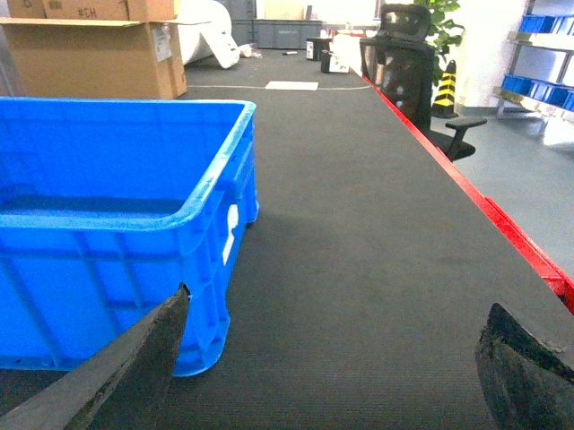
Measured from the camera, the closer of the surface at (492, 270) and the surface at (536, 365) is the surface at (536, 365).
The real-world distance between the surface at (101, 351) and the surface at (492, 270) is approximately 48 cm.
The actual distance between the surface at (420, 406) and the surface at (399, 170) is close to 53 cm.
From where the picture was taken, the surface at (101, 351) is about 8 cm away.
